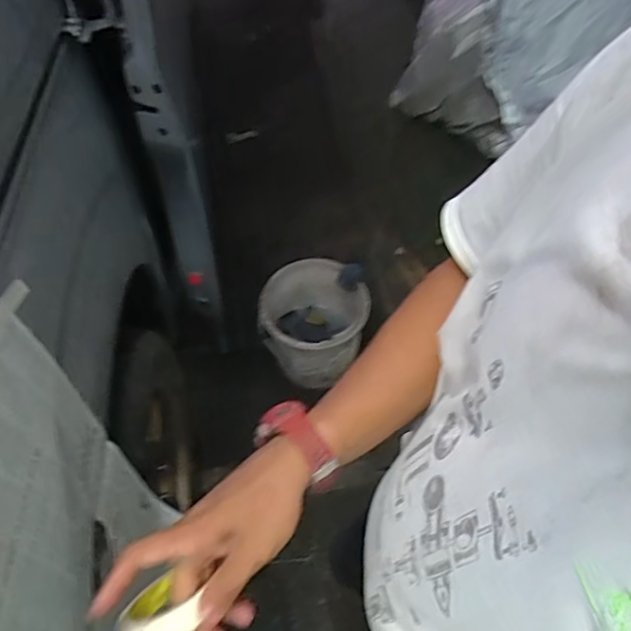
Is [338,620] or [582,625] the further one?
[338,620]

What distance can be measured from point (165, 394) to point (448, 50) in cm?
188.1

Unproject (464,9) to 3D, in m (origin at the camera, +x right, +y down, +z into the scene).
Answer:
(0.608, -1.249, 2.244)

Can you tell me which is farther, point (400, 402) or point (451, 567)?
point (400, 402)

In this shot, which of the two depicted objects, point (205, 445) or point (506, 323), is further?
point (205, 445)

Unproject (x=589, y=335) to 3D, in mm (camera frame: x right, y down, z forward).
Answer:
(124, 9, 249)

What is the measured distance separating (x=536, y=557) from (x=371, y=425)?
0.207 m

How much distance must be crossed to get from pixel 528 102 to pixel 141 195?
1.559 meters

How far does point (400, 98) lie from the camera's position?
2.448 meters

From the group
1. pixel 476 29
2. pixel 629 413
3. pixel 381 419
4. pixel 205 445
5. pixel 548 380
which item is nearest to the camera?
pixel 629 413

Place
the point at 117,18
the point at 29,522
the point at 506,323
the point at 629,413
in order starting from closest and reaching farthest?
the point at 629,413
the point at 506,323
the point at 29,522
the point at 117,18

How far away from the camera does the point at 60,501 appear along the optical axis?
567mm

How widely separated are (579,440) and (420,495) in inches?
6.47

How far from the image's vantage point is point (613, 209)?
26.0 centimetres

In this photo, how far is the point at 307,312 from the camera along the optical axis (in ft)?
5.596

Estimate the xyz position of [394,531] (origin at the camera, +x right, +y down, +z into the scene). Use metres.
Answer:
(0.058, 0.159, 0.407)

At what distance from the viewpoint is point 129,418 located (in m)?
1.103

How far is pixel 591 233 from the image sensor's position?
0.265m

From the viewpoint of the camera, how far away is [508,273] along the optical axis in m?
0.344

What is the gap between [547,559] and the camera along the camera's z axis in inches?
9.64

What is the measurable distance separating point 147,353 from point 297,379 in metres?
0.575

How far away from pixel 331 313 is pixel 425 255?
0.528 meters

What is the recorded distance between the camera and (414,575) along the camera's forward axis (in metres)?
0.365
